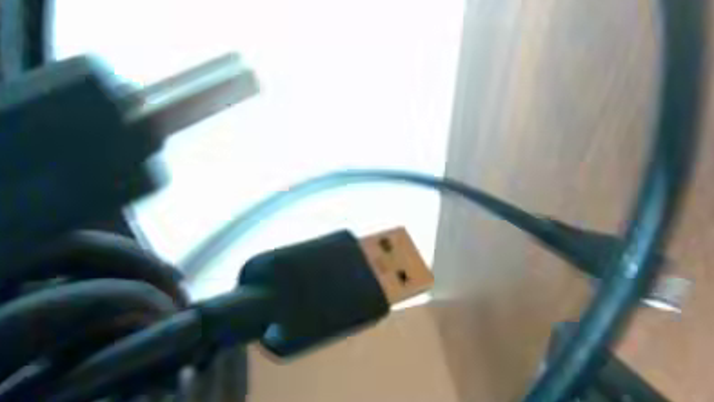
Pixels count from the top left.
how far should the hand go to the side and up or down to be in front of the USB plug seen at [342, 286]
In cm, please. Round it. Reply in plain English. The in-plane displacement between the gripper axis and the USB plug seen at [342, 286] amounts to 1 cm left and 0 cm up.
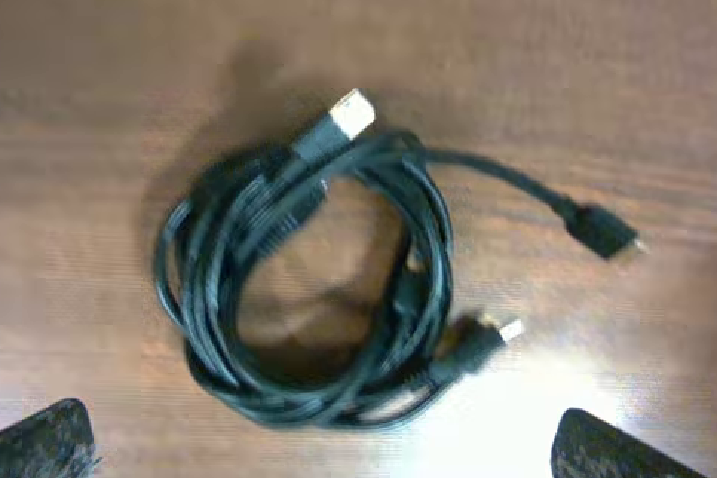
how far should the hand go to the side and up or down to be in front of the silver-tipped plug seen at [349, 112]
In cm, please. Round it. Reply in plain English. The in-plane displacement between the gripper axis and the silver-tipped plug seen at [349, 112] amounts to 1 cm right and 4 cm up.
